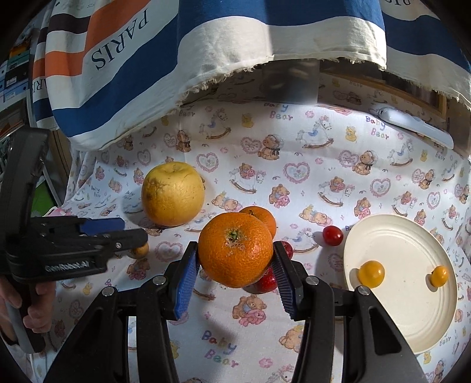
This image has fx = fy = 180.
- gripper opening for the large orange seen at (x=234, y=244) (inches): 1.8
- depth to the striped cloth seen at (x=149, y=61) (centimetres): 15.0
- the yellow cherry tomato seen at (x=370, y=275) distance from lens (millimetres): 126
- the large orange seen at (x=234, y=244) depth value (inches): 3.9
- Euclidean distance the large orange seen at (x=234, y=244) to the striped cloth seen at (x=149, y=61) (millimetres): 219
